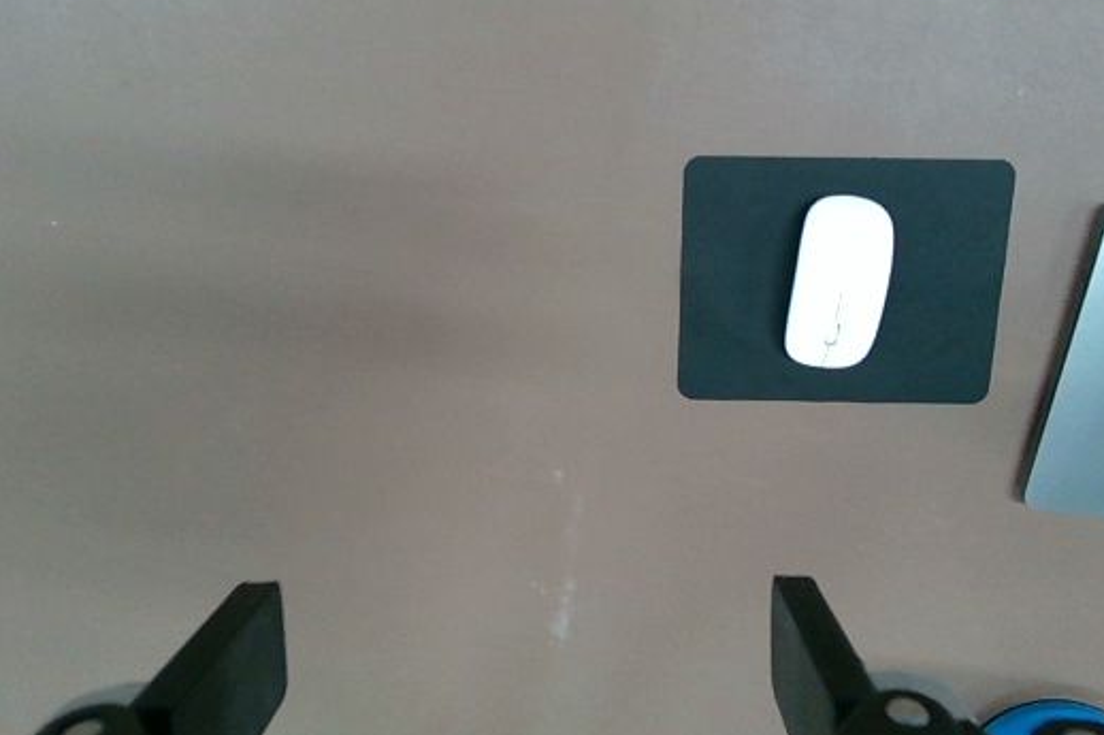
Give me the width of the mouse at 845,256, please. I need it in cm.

Somewhere near 6.0cm.

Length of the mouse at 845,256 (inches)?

Roughly 4.4in at its longest.

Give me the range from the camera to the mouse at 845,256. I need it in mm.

I'd estimate 522mm.

